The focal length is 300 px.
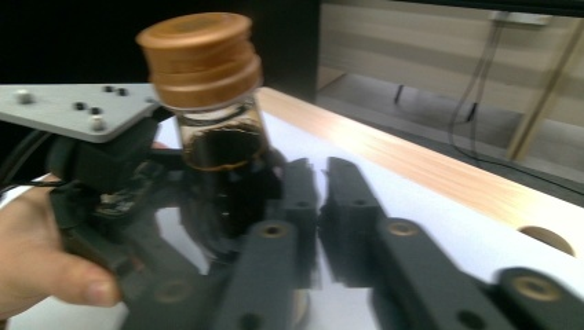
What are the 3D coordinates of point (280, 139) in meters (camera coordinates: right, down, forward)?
(-0.017, -0.039, 0.465)

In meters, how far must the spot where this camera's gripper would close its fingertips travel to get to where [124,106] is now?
0.096

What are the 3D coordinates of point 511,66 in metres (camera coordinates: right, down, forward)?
(0.868, -0.387, 1.171)

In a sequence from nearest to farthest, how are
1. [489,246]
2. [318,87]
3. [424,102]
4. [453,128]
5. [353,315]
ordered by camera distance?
[353,315] < [489,246] < [453,128] < [424,102] < [318,87]

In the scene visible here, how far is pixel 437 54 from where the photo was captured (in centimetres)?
131.2

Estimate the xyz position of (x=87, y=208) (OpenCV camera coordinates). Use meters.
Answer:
(-0.105, 0.023, 0.153)

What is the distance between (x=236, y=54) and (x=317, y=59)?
1.322 metres

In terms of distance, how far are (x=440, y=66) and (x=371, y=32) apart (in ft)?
1.185

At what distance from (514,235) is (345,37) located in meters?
1.441

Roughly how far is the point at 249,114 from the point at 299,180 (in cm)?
4.3

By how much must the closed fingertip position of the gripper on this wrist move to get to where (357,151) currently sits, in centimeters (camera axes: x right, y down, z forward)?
(9.3, -2.6, 35.2)

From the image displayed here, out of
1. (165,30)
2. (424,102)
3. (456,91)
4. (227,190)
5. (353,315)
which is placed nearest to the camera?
(165,30)

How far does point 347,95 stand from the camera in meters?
1.951

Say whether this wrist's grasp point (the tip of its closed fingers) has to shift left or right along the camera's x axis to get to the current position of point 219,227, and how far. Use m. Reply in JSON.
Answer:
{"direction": "left", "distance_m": 0.042}

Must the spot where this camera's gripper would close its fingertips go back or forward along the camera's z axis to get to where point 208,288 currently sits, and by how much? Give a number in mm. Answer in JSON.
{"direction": "back", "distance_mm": 56}

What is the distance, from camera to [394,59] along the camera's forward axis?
144.7cm

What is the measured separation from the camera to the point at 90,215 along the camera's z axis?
0.152 meters

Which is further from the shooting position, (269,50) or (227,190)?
(269,50)

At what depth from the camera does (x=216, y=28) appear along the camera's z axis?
0.099m

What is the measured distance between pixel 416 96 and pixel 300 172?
1.958 m

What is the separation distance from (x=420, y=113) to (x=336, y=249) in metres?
1.818

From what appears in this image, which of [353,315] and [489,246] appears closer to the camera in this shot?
[353,315]

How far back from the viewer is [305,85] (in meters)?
1.366

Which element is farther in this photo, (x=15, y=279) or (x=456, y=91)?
(x=456, y=91)

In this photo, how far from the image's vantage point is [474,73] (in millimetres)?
1264

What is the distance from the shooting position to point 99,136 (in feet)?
0.408

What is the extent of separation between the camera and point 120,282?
13.7 cm
